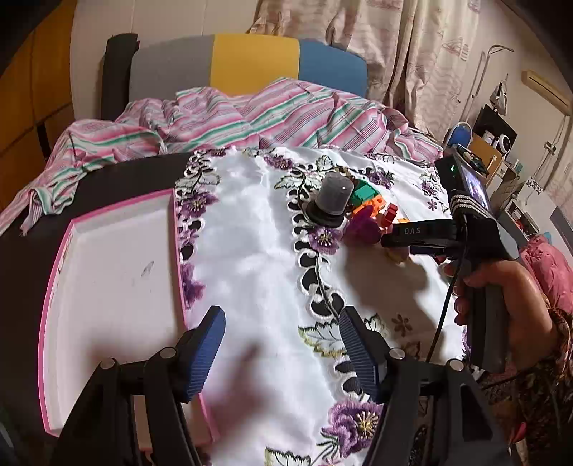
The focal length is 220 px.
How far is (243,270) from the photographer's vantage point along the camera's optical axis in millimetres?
238

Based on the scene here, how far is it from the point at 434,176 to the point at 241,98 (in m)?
0.771

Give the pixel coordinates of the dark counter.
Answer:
(32, 244)

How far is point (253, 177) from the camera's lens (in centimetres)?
36.3

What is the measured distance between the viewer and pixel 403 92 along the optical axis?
3.064ft

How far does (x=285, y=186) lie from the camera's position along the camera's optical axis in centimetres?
35.7

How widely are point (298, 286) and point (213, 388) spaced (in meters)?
0.136

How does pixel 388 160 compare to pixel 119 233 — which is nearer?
pixel 119 233

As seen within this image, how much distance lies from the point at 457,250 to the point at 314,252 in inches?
6.55

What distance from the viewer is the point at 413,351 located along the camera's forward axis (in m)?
0.192

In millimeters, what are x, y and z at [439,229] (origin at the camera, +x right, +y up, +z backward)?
(140, 19, -158)

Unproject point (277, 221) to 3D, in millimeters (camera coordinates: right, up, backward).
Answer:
(-6, 40, -298)

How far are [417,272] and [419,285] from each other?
0.023 metres

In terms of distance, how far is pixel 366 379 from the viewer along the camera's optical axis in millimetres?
73

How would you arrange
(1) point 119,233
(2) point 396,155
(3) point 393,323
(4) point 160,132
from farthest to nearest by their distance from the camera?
1. (2) point 396,155
2. (4) point 160,132
3. (1) point 119,233
4. (3) point 393,323

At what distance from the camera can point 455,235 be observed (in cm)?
14.5

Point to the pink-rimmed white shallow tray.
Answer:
[57,272]

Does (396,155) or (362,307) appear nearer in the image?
(362,307)

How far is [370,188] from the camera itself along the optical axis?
1.146 ft
